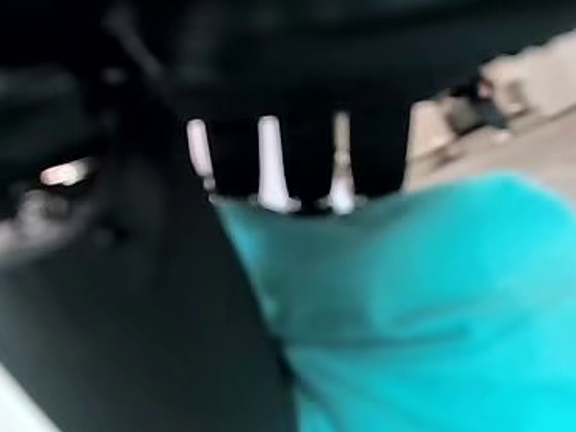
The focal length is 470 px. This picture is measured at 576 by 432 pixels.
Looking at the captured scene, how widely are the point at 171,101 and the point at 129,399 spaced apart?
1.93 inches

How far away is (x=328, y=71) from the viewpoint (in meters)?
0.06

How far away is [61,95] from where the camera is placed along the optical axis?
2.53 inches

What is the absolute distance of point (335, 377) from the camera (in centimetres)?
10.1

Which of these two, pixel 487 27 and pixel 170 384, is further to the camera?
pixel 170 384

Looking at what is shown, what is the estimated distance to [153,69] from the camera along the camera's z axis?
0.06 meters

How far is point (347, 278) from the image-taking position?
0.11m

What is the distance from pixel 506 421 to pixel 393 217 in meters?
0.05

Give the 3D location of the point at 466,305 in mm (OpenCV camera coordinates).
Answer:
(38, 19, 101)

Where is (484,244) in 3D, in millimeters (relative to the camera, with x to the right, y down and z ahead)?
(45, 6, 108)

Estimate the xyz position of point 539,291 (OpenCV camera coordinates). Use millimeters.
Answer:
(55, 16, 103)

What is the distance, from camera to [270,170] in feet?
0.44

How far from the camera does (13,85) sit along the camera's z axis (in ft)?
0.21

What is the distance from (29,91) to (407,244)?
8.1 centimetres

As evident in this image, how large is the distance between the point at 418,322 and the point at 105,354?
0.06 metres

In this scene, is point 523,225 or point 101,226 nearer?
point 101,226

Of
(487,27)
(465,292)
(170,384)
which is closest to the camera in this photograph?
(487,27)

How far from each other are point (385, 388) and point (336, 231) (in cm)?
3.7

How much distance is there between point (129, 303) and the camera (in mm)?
72

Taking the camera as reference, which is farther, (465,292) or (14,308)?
(465,292)

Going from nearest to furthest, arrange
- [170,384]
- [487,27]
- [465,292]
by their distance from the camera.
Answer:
[487,27] → [170,384] → [465,292]

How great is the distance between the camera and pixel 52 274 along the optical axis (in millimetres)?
65

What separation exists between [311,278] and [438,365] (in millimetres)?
32
